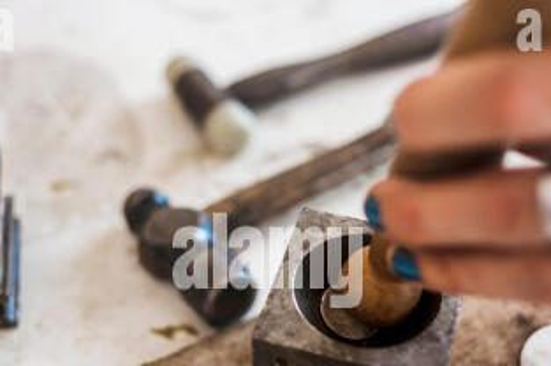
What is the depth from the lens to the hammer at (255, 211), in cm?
30.2
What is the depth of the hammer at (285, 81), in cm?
36.5
